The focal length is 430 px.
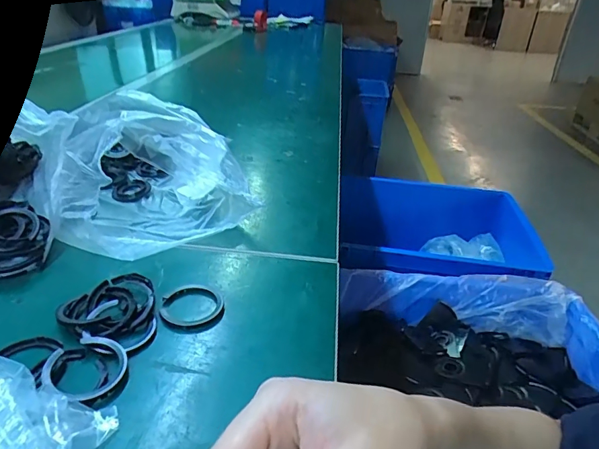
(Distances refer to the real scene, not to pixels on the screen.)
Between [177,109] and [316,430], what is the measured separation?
0.419 m

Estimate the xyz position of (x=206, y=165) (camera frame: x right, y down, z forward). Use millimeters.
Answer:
(-104, -67, 481)

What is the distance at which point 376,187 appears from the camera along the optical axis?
48.91 inches

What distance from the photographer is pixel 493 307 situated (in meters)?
0.867

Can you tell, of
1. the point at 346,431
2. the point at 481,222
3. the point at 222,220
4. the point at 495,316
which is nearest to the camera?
the point at 346,431

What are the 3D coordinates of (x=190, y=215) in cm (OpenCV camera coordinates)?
(-11.6, -1.0, 45.9)

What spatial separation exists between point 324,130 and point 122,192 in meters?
0.346

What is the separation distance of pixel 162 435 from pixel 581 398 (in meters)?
0.752

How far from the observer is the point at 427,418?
0.679 feet

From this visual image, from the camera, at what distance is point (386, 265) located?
3.195ft

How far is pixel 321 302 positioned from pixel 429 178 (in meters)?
2.507

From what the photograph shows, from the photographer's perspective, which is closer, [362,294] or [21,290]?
[21,290]

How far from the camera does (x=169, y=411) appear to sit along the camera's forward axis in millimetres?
269

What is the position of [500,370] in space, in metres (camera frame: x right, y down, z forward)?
(0.353, 0.257, 0.755)

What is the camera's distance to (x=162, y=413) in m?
0.268

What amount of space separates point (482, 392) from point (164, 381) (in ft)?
1.951

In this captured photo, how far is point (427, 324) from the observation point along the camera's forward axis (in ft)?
2.839

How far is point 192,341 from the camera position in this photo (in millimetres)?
320

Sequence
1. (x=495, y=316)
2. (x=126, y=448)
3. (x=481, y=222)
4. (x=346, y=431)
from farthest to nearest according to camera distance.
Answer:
(x=481, y=222), (x=495, y=316), (x=126, y=448), (x=346, y=431)

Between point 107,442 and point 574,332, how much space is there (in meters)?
0.857

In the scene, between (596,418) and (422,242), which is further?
(422,242)

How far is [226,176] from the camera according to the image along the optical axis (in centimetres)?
47.2

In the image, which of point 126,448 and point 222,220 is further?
point 222,220
